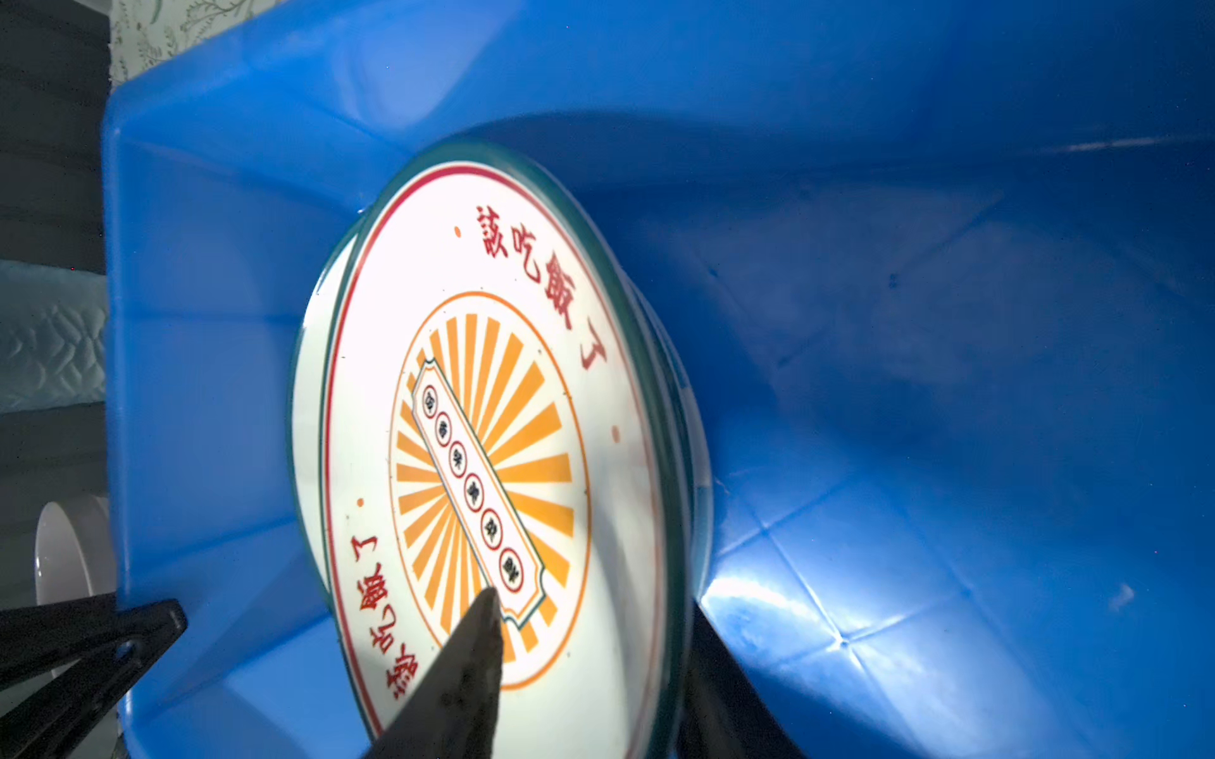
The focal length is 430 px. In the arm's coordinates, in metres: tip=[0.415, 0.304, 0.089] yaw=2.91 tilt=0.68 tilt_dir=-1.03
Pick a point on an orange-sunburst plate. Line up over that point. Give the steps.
Orange-sunburst plate: at (473, 407)
Spot straight below the gripper: (595, 599)
Gap right in the image ≈ -0.053 m
Gap up in the image ≈ 0.040 m
Image right, in the arm's axes = (cos(yaw), sin(yaw)) = (cos(2.91), sin(2.91)) = (-0.973, 0.230)
Image up, in the arm's axes = (-sin(yaw), cos(yaw)) = (-0.230, -0.973)
Move = gap right × image right + gap up × image up = -0.053 × (-0.973, 0.230) + 0.040 × (-0.230, -0.973) = (0.042, -0.051) m
New position = tip + move = (0.415, 0.304) + (0.042, -0.051) = (0.457, 0.253) m
Distance to move = √(0.042² + (-0.051)²) = 0.066 m
Lined up before moving (within 0.02 m)? 0.066 ≥ 0.02, so no
